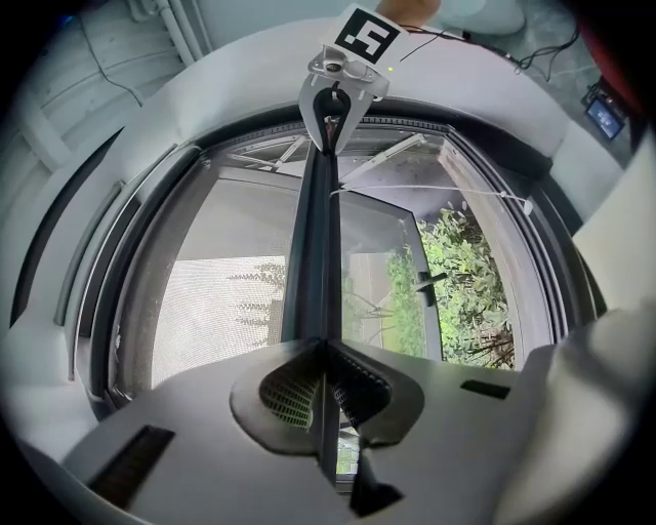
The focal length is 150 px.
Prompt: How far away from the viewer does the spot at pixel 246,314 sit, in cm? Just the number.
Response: 31

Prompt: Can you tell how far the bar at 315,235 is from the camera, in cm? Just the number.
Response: 14

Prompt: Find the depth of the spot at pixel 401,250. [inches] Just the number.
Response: 21

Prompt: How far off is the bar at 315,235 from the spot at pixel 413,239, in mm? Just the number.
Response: 540

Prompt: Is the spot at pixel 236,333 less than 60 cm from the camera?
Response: Yes

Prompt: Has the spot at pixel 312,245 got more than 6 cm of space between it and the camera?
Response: Yes

